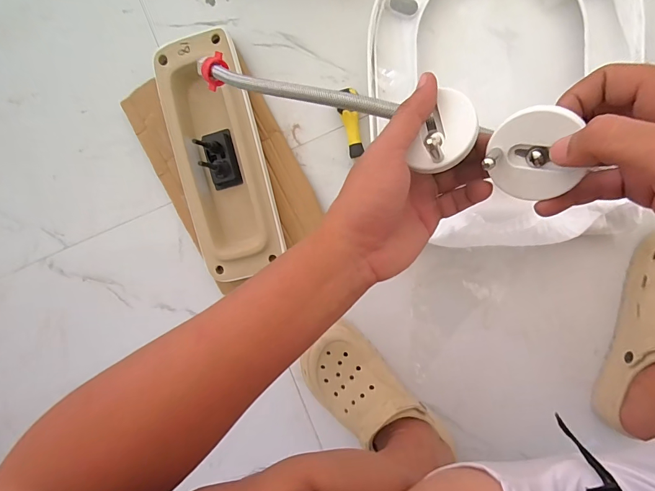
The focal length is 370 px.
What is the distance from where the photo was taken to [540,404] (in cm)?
53.2

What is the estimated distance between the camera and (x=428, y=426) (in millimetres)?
507

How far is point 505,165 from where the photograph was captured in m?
0.245

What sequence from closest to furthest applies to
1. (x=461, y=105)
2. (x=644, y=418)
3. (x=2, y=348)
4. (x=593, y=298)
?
(x=461, y=105), (x=644, y=418), (x=593, y=298), (x=2, y=348)

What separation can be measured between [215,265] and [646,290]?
563 mm

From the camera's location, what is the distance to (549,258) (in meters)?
0.526

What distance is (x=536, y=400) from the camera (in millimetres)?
534

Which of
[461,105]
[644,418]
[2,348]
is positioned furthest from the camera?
[2,348]

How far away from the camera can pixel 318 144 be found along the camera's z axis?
0.542 m

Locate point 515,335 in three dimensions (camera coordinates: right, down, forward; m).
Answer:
(0.270, 0.129, 0.537)

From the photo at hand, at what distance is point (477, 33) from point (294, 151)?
11.12 inches

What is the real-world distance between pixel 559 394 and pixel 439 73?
0.471 m

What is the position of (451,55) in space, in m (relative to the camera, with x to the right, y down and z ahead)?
(0.160, -0.246, 0.483)

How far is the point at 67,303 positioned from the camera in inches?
23.26

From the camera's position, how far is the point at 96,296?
0.593m

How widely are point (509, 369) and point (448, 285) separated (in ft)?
0.490

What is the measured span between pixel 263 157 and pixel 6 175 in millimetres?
398

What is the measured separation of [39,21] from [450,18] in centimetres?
58.1

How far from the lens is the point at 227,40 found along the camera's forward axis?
490mm

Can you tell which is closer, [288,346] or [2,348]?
[288,346]

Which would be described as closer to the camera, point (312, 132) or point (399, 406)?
point (399, 406)

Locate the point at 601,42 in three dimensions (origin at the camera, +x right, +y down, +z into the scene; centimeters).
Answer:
(33.2, -24.6, 45.3)
